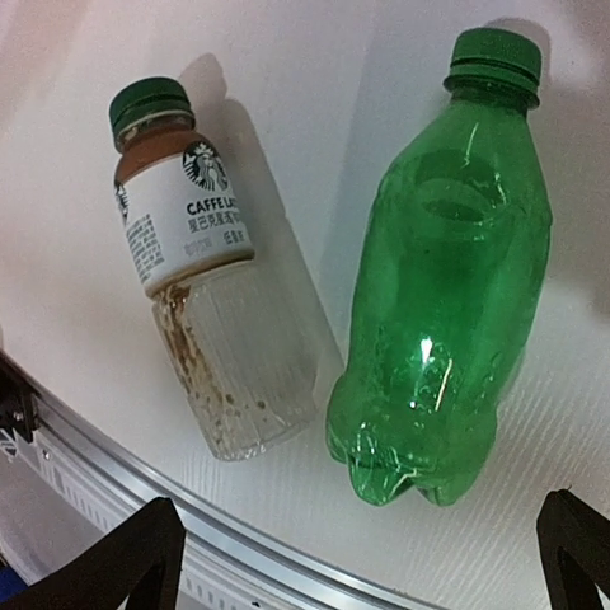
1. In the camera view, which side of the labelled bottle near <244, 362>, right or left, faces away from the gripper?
left
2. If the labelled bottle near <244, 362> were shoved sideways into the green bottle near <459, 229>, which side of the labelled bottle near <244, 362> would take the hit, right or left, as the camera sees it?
right
